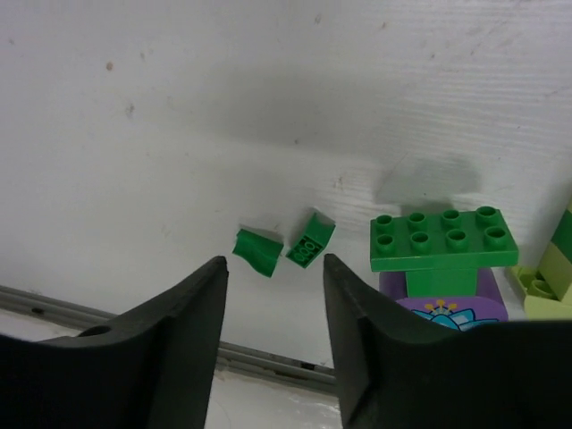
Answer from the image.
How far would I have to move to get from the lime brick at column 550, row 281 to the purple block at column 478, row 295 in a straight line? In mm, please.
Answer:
50mm
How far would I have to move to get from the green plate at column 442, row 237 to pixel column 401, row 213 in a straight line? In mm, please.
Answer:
42mm
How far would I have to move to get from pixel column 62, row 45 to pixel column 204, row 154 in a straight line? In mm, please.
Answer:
108mm
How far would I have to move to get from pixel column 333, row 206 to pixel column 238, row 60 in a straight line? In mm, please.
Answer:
101mm
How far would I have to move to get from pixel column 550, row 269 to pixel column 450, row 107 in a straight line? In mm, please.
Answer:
104mm
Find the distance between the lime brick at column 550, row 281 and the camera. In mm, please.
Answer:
187mm
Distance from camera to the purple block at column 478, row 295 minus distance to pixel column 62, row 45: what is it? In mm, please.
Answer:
-42mm
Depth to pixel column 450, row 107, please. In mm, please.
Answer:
180mm
